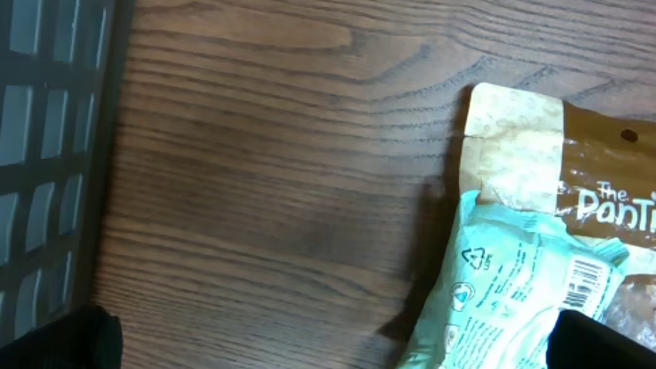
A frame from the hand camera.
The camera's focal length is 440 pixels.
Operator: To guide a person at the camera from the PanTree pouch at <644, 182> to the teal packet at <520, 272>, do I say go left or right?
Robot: left
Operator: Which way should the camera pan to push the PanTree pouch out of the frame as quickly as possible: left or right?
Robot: left
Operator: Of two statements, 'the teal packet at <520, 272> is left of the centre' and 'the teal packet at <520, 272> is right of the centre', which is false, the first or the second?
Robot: the first
